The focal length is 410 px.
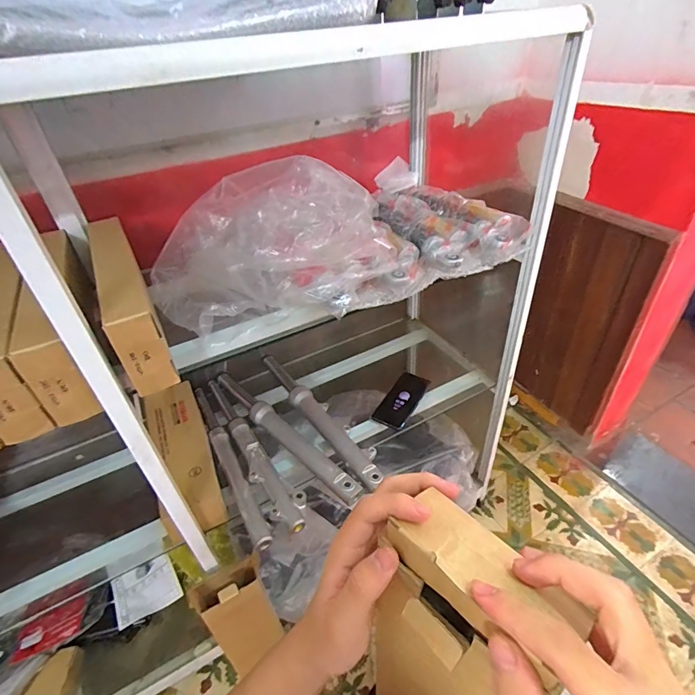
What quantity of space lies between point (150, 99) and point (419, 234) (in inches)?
20.42

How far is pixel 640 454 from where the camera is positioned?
4.374 ft

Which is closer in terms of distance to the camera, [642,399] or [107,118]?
[107,118]

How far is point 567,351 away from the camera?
1245 millimetres

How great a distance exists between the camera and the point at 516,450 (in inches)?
54.61

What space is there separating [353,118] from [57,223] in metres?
0.624

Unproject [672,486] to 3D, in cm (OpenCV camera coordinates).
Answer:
(98.4, 42.1, 124.4)

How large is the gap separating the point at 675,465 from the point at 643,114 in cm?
102.1

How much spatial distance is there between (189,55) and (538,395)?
53.06 inches

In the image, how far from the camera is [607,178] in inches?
40.00

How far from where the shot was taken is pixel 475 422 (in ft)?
3.837

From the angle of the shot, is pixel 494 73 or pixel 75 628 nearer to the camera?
pixel 75 628

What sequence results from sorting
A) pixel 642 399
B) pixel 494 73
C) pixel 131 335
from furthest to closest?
pixel 642 399
pixel 494 73
pixel 131 335

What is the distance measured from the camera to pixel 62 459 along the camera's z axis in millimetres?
927

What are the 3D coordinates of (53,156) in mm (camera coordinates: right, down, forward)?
(-466, -303, 650)

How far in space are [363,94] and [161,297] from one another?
2.016 feet

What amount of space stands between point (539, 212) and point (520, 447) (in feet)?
3.050

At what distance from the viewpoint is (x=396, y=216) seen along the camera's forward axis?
78.2cm

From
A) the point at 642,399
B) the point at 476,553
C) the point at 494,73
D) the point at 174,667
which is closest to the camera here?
the point at 476,553

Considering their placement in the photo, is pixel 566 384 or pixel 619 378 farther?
pixel 566 384

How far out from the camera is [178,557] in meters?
1.012

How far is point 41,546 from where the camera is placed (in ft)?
3.338

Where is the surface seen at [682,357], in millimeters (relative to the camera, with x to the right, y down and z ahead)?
(1393, 42, 1707)
